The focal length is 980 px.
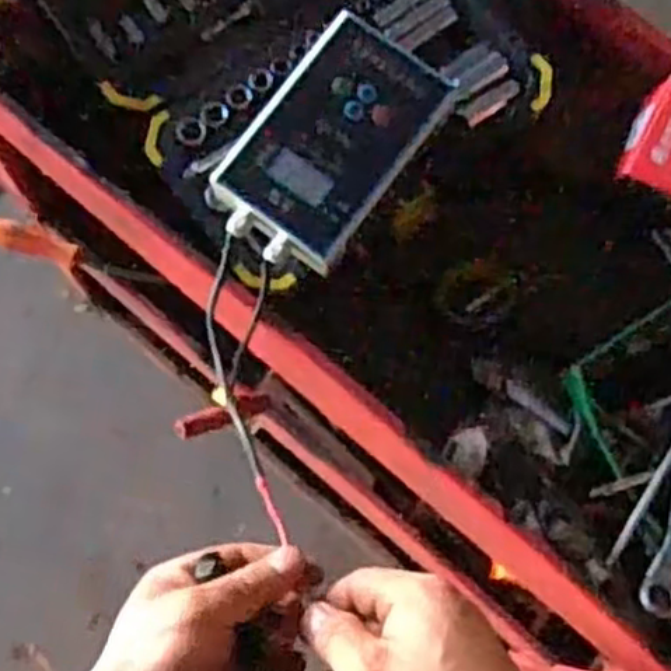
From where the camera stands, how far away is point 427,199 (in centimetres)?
67.8

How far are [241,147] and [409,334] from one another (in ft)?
0.57

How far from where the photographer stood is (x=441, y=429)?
0.65m

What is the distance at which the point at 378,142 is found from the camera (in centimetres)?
62.2

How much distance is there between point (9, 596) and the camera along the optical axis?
1.24 m

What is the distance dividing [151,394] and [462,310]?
74.1 centimetres

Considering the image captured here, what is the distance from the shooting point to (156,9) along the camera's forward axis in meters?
0.67

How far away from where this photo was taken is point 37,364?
1.33 meters

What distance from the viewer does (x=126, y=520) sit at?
4.270 feet

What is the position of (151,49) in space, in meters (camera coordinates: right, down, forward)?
(-0.125, -0.194, 0.665)

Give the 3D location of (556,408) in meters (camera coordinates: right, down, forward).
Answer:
(0.145, 0.049, 0.655)

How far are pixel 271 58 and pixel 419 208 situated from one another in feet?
0.47

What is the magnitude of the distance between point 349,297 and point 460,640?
0.31m

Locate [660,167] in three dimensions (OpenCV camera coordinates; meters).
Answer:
(0.212, -0.109, 0.658)

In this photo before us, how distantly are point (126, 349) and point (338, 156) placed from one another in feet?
2.58

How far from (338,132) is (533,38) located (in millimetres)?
165

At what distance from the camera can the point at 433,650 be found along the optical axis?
41.6 cm

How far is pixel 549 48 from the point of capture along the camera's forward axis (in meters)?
0.68
